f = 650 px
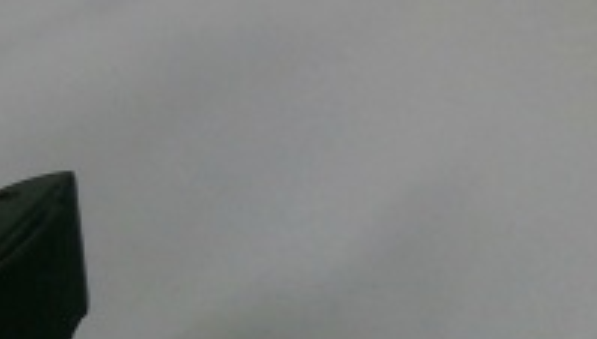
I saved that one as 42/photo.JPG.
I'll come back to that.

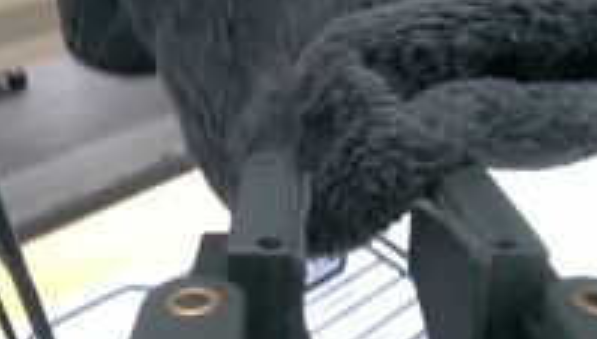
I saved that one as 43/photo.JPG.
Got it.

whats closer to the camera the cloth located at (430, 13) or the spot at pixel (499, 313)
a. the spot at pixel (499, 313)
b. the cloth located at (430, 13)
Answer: a
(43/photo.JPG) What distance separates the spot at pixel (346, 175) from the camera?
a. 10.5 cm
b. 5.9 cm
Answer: a
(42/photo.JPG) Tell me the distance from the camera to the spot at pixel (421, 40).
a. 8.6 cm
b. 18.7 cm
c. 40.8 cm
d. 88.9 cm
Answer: b
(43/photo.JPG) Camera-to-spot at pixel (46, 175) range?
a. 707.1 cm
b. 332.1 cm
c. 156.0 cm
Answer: c
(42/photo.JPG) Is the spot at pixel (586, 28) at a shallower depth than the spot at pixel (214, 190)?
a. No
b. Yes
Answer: a
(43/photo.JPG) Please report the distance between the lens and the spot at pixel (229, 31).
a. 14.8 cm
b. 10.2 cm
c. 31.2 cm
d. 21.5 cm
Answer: a
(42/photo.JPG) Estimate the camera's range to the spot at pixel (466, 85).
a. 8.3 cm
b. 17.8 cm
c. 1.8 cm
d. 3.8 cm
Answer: b
